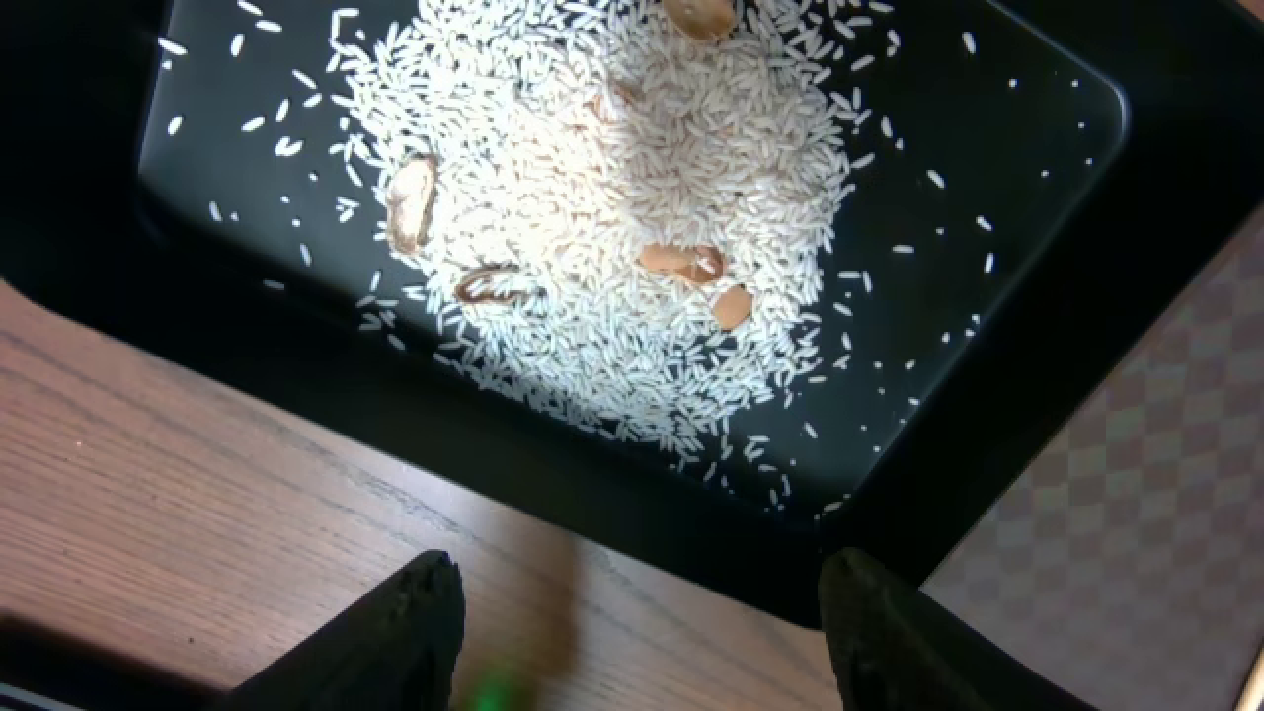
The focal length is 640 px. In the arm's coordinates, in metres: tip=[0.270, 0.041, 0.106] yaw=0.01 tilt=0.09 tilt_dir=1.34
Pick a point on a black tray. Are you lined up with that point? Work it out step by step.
Black tray: pixel (121, 257)
Spot straight below the gripper: (626, 333)
Gap right in the picture: about -0.145 m
Gap up in the picture: about 0.025 m
Picture right, in the arm's axes = (cos(yaw), sin(yaw)) = (cos(0.01), sin(0.01)) = (1.000, 0.010)
Picture up, in the arm's axes = (-sin(yaw), cos(yaw)) = (-0.010, 1.000)
Move = gap right * picture right + gap up * picture up = -0.145 * (1.000, 0.010) + 0.025 * (-0.010, 1.000) = (-0.145, 0.024) m
Goal = tip + move = (0.270, 0.041) + (-0.145, 0.024) = (0.125, 0.065) m
Length of the move = sqrt((-0.145)^2 + 0.024^2) = 0.147 m
Lined up (within 0.02 m)? 0.147 >= 0.02, so no
